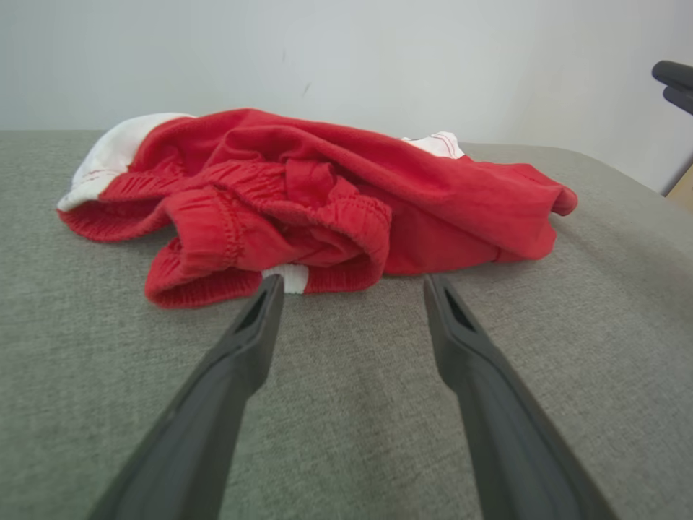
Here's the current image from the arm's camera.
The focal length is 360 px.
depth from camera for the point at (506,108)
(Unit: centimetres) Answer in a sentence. The depth of the point at (506,108) is 60.8 centimeters.
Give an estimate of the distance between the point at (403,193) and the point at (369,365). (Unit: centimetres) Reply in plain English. Straight-line distance, the point at (403,193) to the point at (369,365): 6.7 centimeters.
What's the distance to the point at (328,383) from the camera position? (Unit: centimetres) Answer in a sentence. The distance from the camera to the point at (328,383) is 12.7 centimeters.
